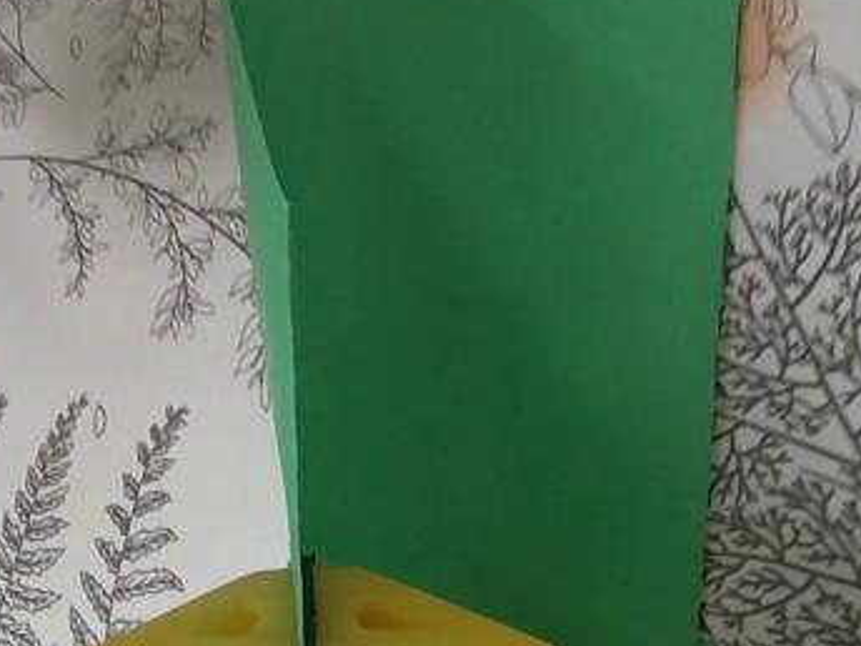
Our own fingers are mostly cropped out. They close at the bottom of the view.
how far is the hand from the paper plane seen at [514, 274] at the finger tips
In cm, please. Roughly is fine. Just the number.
5

